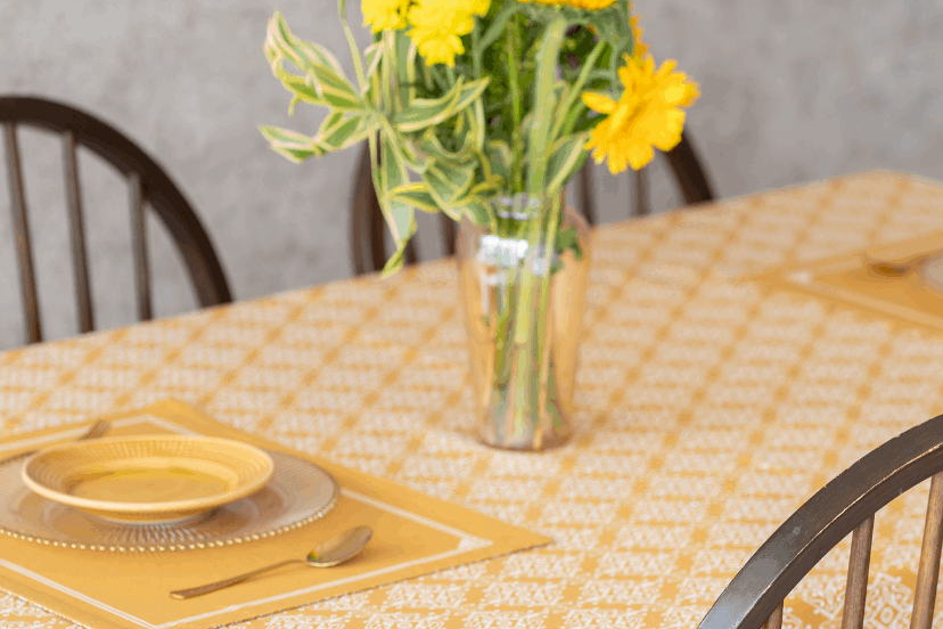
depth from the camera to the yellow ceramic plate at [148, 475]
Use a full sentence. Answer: From where the picture was taken, the yellow ceramic plate at [148, 475] is about 2.4 m away.
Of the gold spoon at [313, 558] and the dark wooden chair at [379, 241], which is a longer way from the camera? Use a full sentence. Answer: Of the pair the gold spoon at [313, 558] and the dark wooden chair at [379, 241], the one farther out is the dark wooden chair.
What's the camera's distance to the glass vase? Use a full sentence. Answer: In camera coordinates, the glass vase has a depth of 2.5 m.
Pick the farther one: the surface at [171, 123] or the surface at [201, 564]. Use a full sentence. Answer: Of the two, the surface at [171, 123] and the surface at [201, 564], the farther is the surface at [171, 123].
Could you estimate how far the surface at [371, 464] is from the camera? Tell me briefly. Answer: The surface at [371, 464] sits 2.5 m from the camera.
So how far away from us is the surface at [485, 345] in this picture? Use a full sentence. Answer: The photo places the surface at [485, 345] at a depth of 2.5 m.
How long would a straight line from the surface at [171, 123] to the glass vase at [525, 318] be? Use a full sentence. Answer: The actual distance between the surface at [171, 123] and the glass vase at [525, 318] is close to 1.7 m.
